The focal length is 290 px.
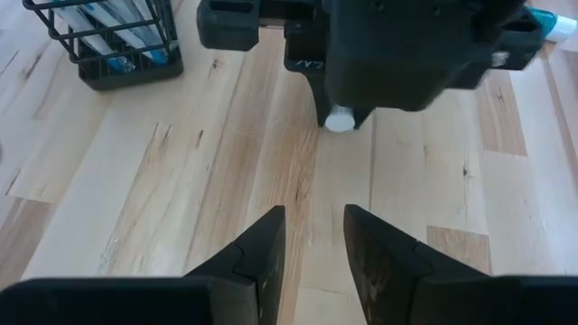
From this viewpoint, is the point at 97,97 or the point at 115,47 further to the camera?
the point at 97,97

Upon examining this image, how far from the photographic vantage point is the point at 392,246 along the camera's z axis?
7.2 centimetres

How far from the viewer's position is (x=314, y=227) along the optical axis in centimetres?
20.9

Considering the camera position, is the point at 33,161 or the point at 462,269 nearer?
the point at 462,269

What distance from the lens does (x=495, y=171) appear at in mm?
237

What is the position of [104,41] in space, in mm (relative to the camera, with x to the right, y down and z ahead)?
(-137, -91, 212)

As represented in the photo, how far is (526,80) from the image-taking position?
0.921ft

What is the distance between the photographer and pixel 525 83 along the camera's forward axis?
10.97 inches

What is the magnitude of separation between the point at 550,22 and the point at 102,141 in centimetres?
42.7

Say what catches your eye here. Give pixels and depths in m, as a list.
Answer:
- dark arm housing (302, 62): 0.171 m

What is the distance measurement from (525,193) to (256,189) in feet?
0.69

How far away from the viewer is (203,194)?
0.21 meters

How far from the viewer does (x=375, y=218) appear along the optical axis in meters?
0.09

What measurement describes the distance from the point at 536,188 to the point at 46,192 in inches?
14.70

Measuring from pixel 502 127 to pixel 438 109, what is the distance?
58 millimetres

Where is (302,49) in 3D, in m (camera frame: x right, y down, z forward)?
(0.007, -0.066, 0.166)

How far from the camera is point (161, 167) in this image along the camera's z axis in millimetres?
221

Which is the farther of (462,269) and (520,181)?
(520,181)
